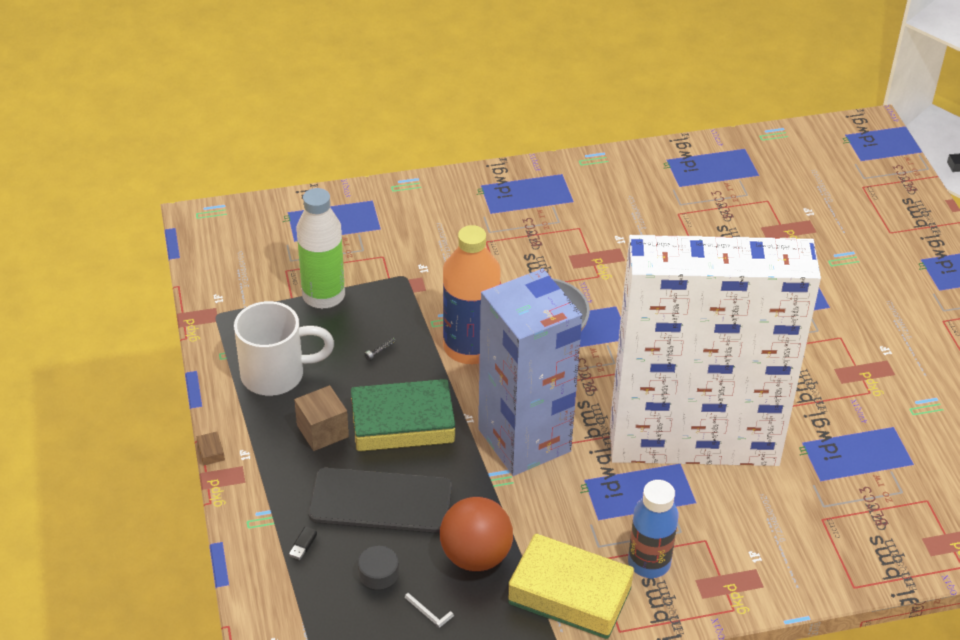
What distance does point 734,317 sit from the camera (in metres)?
1.638

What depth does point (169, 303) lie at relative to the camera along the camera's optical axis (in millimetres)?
2981

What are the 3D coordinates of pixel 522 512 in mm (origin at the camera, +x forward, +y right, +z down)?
(1748, 45, 202)

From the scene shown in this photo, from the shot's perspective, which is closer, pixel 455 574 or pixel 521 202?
pixel 455 574

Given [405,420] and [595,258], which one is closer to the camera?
[405,420]

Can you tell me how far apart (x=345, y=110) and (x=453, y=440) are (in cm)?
168.4

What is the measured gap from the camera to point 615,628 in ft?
5.403

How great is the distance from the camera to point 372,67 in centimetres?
348.5

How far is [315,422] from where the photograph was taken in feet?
5.826

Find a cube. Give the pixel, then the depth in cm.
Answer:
(321, 418), 178.0 cm

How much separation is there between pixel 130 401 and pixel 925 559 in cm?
152.5

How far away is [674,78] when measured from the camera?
3472mm

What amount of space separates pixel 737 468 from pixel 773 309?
0.778 feet

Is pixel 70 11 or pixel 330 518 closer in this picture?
pixel 330 518

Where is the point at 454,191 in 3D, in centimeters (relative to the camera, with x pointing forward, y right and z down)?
(211.0, -3.2, -16.3)

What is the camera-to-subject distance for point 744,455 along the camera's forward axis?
1.785m

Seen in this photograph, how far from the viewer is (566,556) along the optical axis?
5.462 feet

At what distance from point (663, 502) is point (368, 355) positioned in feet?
1.416
